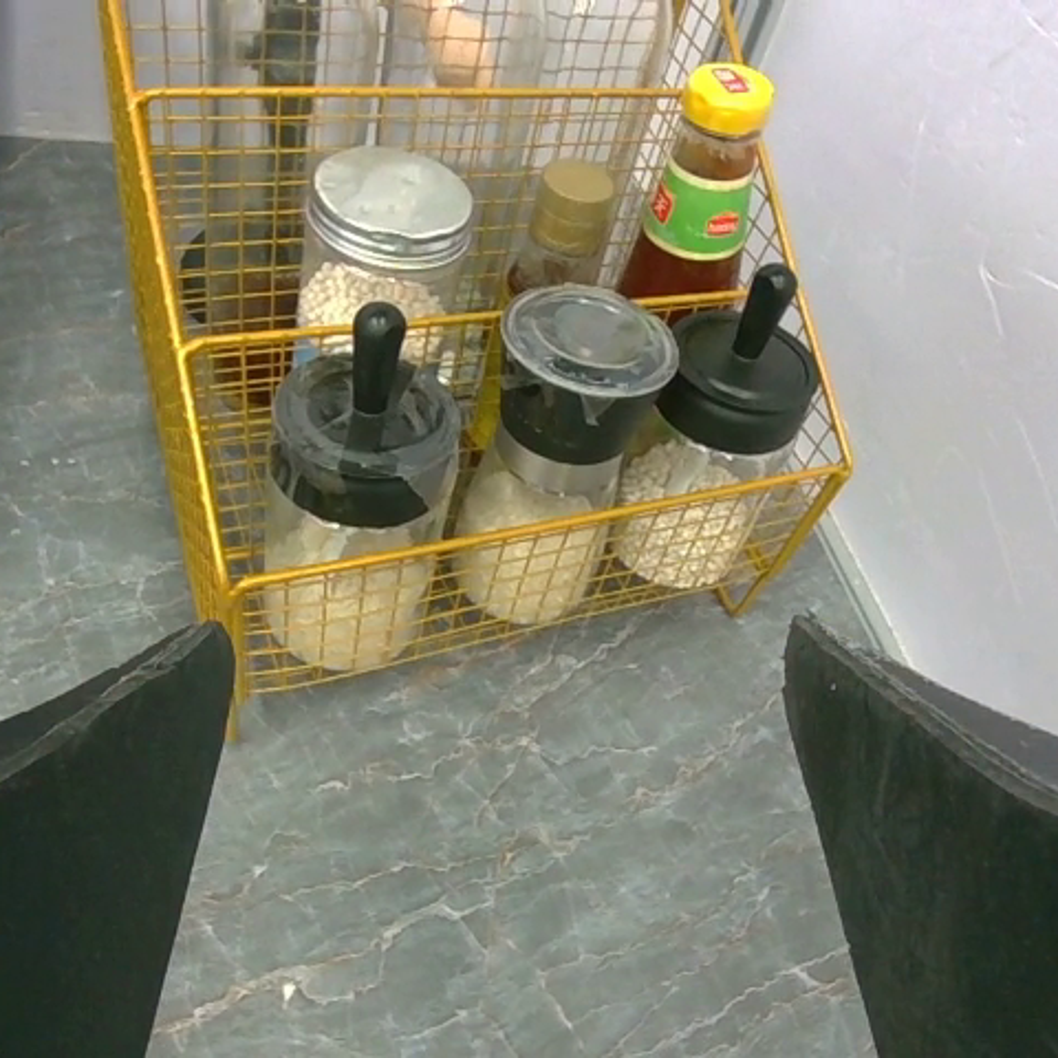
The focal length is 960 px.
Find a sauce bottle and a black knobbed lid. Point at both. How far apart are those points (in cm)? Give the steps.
Sauce bottle: at (695, 221), depth ≈ 37.7 cm
Black knobbed lid: at (741, 391), depth ≈ 36.3 cm
Offset across the image ≈ 7.1 cm
Depth offset = 37.7 - 36.3 = 1.4 cm
Straight-line distance = √(offset across the image² + depth offset²) = √(7.1² + 1.4²) = 7.2 cm
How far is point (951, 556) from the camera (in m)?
0.512
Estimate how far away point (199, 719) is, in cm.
13.4
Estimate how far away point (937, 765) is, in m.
0.096
